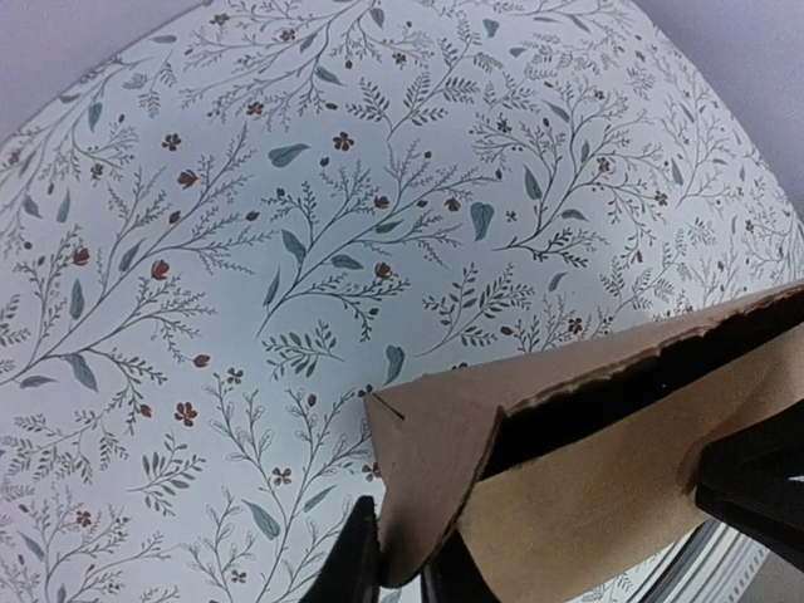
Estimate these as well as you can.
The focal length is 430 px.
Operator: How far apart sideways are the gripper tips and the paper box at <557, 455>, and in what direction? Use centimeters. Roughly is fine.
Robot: right 4 centimeters
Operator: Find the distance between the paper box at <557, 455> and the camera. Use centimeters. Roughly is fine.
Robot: about 11 centimeters
